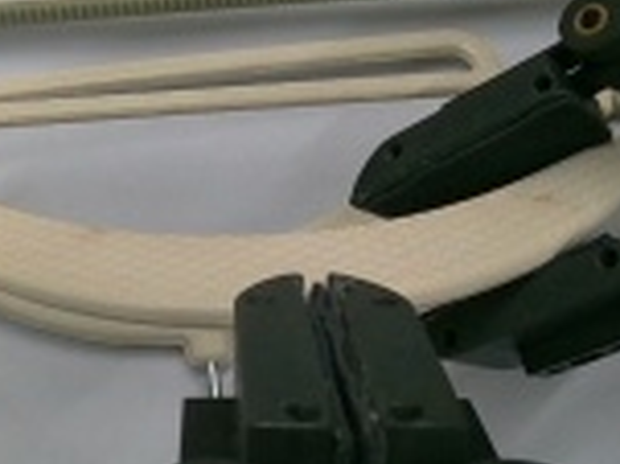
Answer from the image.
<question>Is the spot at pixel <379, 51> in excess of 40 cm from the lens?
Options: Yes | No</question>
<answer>No</answer>
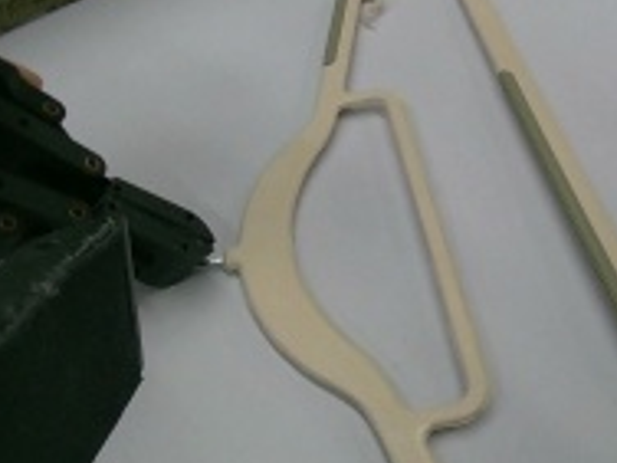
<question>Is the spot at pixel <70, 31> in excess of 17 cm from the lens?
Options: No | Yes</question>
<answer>Yes</answer>
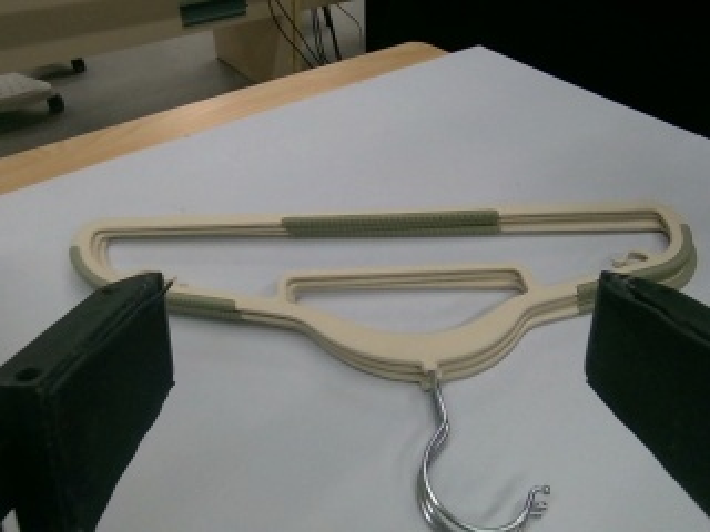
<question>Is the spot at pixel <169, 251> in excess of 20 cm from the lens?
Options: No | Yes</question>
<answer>Yes</answer>
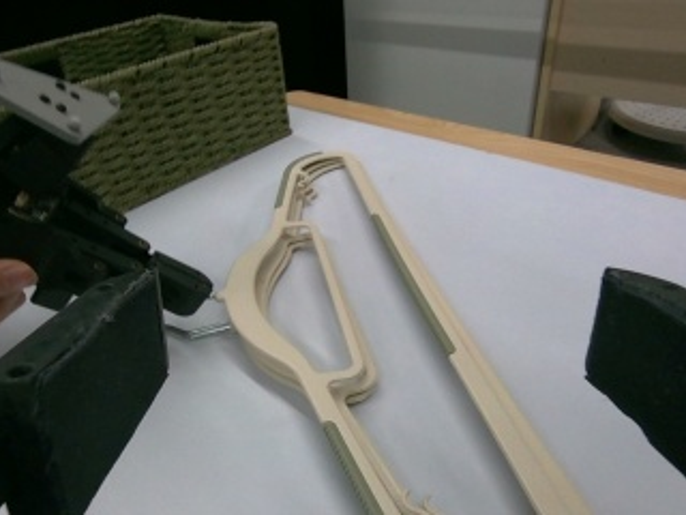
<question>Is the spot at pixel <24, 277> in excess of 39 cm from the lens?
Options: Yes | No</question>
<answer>No</answer>
